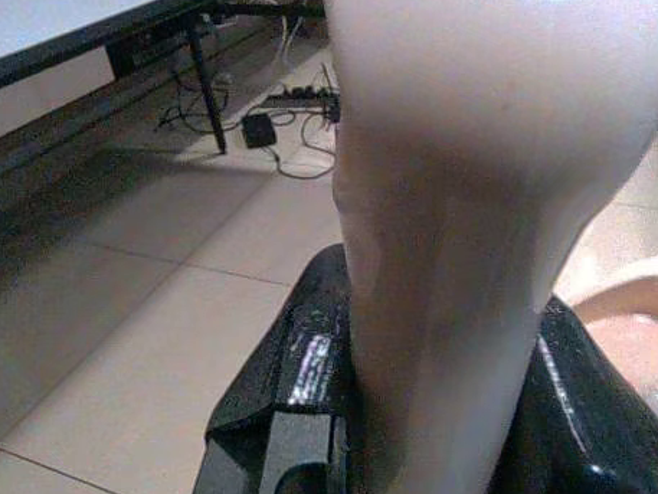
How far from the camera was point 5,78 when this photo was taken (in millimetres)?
594

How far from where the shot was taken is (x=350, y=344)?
6.6 centimetres

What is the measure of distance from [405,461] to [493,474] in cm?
1.5

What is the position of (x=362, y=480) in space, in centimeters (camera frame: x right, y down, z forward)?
(0.4, 3.0, 7.5)

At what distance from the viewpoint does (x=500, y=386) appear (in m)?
0.06

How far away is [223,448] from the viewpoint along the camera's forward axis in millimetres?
62

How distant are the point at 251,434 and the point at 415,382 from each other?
0.057 ft

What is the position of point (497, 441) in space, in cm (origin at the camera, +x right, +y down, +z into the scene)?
(1.9, 2.2, 6.7)

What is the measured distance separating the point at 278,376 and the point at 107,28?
2.272 ft

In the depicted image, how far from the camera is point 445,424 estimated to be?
0.203 ft

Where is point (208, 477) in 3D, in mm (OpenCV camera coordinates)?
(-12, 24, 62)

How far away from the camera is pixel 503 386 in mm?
60

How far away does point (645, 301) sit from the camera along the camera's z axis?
0.55 meters

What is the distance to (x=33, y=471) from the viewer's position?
38.28 inches

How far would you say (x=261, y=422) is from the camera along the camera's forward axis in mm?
60
